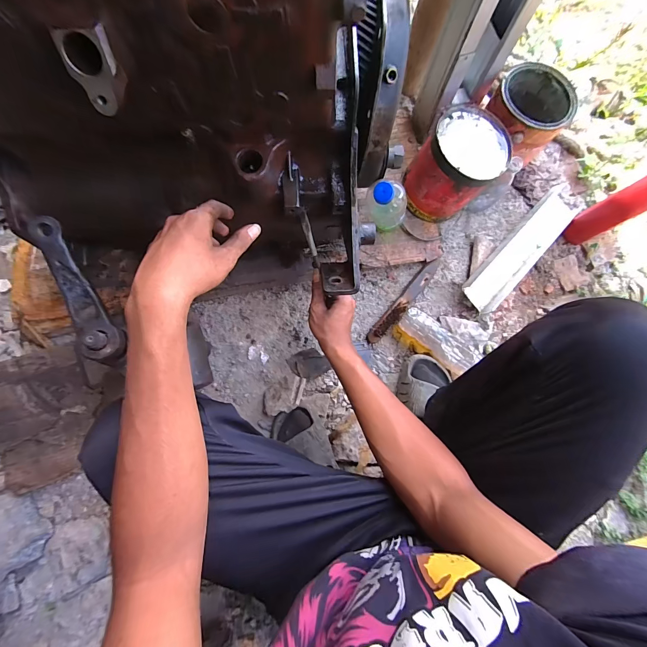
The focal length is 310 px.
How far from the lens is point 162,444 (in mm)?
260

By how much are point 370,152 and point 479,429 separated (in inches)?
15.89

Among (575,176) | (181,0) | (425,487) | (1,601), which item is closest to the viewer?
(181,0)

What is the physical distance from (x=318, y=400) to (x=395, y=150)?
1.636 ft

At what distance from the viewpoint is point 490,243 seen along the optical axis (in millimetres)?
690

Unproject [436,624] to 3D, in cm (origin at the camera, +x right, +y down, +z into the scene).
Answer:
(7.5, 20.0, 20.6)

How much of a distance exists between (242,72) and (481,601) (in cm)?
46.4

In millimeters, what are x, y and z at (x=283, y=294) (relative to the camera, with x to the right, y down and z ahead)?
(-88, -63, 679)

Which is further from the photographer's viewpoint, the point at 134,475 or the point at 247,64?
the point at 247,64

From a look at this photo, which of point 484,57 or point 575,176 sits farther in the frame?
point 575,176

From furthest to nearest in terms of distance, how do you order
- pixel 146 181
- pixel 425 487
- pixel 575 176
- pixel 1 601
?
pixel 575 176 → pixel 1 601 → pixel 146 181 → pixel 425 487

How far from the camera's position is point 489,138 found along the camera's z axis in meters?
0.566

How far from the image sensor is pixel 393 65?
0.377 meters

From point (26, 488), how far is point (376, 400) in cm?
62.8

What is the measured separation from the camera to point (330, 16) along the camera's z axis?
0.247 m

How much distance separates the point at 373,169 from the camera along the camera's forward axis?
0.480 m

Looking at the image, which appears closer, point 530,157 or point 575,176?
point 530,157

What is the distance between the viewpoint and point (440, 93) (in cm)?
59.4

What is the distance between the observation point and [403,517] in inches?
14.82

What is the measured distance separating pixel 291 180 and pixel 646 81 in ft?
4.554

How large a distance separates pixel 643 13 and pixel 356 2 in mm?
1671

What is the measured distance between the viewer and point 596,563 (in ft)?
0.666

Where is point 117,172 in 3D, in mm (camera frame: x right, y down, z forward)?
(-272, -200, 410)
